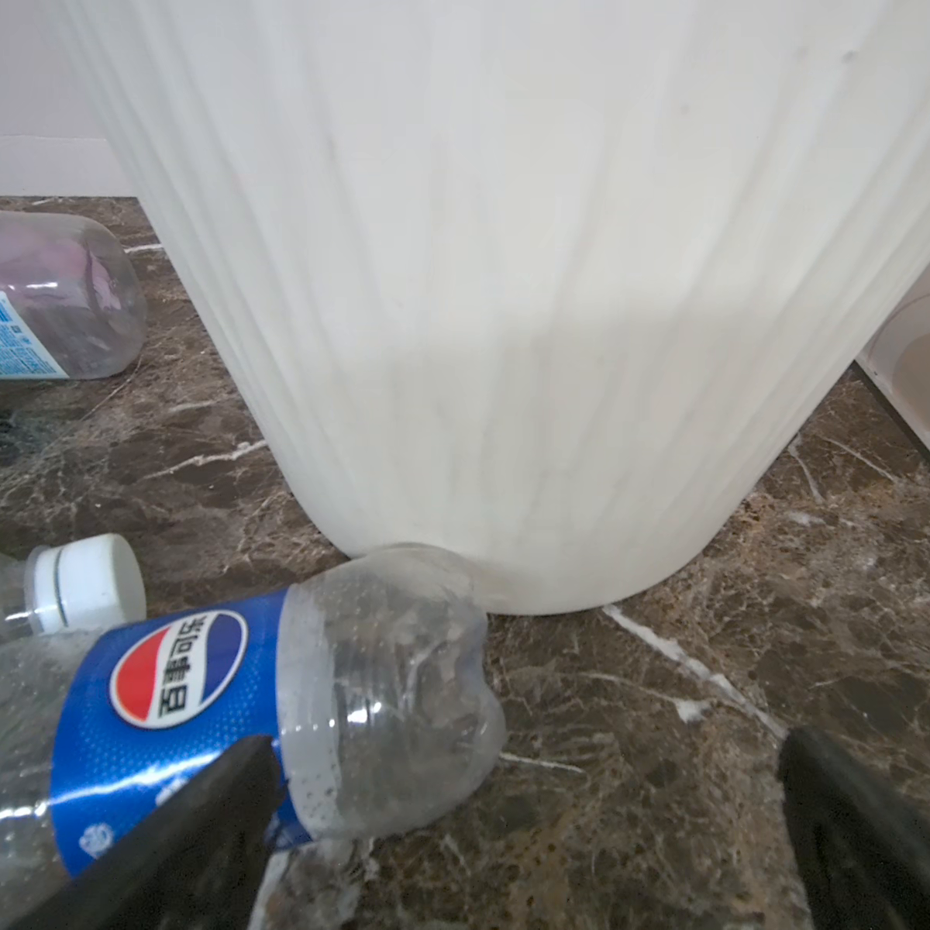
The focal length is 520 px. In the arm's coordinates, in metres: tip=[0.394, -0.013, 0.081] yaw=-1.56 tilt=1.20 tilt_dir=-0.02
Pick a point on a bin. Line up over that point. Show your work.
Bin: at (511, 281)
Going straight down, the gripper lands at: (504, 828)
Gap right in the picture ≈ -0.006 m
Gap up in the picture ≈ 0.052 m
Picture right, in the arm's axes = (cos(yaw), sin(yaw)) = (cos(-1.56), sin(-1.56)) = (0.011, -1.000)
Picture up, in the arm's axes = (-sin(yaw), cos(yaw)) = (1.000, 0.011)
Move = gap right * picture right + gap up * picture up = -0.006 * (0.011, -1.000) + 0.052 * (1.000, 0.011) = (0.052, 0.007) m
Goal = tip + move = (0.394, -0.013) + (0.052, 0.007) = (0.446, -0.006) m
Distance to move = sqrt(0.052^2 + 0.007^2) = 0.052 m
Lined up to begin with (within 0.02 m)? 0.052 >= 0.02, so no
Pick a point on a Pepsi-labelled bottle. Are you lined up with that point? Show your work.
Pepsi-labelled bottle: at (389, 684)
Going straight down, the gripper lands at: (504, 828)
Gap right in the picture ≈ -0.028 m
Gap up in the picture ≈ 0.016 m
Picture right, in the arm's axes = (cos(yaw), sin(yaw)) = (cos(-1.56), sin(-1.56)) = (0.011, -1.000)
Picture up, in the arm's axes = (-sin(yaw), cos(yaw)) = (1.000, 0.011)
Move = gap right * picture right + gap up * picture up = -0.028 * (0.011, -1.000) + 0.016 * (1.000, 0.011) = (0.016, 0.028) m
Goal = tip + move = (0.394, -0.013) + (0.016, 0.028) = (0.410, 0.015) m
Distance to move = sqrt(0.016^2 + 0.028^2) = 0.032 m
Lined up (within 0.02 m)? 0.032 >= 0.02, so no
